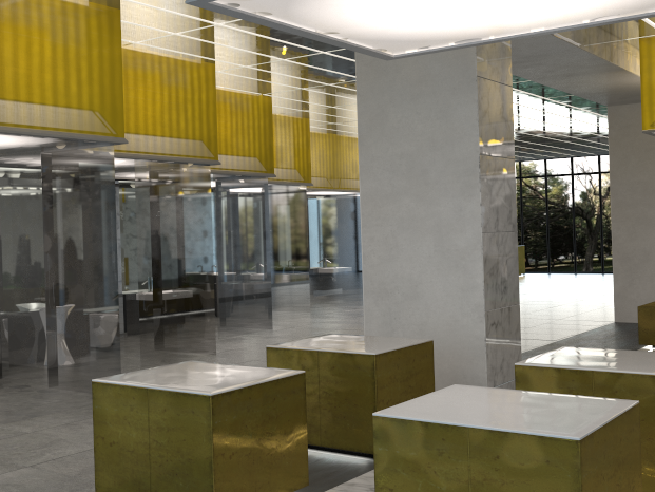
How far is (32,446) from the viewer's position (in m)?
10.1

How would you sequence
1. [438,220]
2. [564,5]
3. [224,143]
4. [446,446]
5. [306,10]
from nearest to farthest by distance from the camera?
[446,446]
[306,10]
[564,5]
[438,220]
[224,143]

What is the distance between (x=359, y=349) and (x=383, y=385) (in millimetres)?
442

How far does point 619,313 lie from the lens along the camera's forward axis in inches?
1009

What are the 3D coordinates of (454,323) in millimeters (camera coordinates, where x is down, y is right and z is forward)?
(1009, 1547, 12852)

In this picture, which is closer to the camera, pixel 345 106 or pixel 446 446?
pixel 446 446

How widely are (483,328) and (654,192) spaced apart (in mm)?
13939

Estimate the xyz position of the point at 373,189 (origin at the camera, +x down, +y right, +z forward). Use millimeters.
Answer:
(-784, 593, 13284)

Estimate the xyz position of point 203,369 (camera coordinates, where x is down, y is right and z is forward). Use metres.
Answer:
(1.17, -1.15, 8.65)

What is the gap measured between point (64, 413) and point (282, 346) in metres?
3.65

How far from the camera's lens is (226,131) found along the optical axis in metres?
21.6

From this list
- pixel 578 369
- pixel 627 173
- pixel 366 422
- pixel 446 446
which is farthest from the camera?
pixel 627 173

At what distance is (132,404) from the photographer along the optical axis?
25.2 ft

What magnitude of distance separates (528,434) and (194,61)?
1305cm

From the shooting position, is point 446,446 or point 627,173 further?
point 627,173

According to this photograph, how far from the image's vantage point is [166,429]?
752cm

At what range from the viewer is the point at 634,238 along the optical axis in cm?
2544

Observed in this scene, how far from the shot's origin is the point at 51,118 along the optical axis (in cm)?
1199

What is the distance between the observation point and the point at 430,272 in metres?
13.0

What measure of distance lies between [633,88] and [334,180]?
41.4ft

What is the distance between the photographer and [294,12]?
23.9 ft

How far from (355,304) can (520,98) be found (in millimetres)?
8556

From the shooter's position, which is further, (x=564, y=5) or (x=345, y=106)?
(x=345, y=106)
